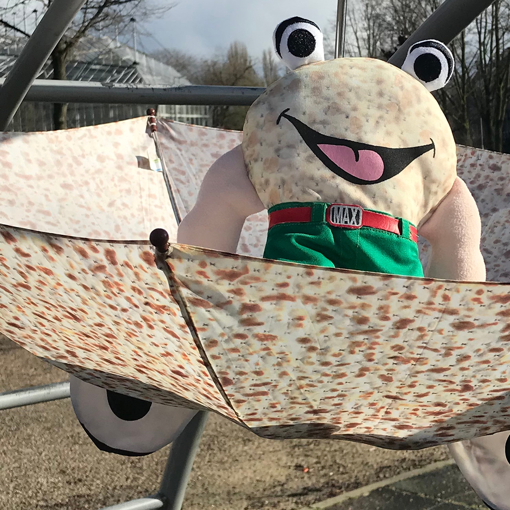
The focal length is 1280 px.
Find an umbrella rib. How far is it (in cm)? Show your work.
Pixel: (190, 324)
Edges: (150, 241), (238, 417)
Span in the image = √((238 − 150)² + (417 − 241)²) = 197 px
Actual span ≈ 18.5 cm
Depth = focal length × actual span / span in the image = 1280 × 18.5 / 197 = 120.2 cm
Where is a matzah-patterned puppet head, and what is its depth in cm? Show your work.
Pixel: (351, 129)
Edges: (247, 113), (454, 143)
Span in the image = √((454 − 247)² + (143 − 113)²) = 209 px
Actual span ≈ 23.7 cm
Depth = focal length × actual span / span in the image = 1280 × 23.7 / 209 = 145.1 cm
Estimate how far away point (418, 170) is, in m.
1.466
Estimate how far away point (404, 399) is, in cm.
131.2
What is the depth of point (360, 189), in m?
1.441
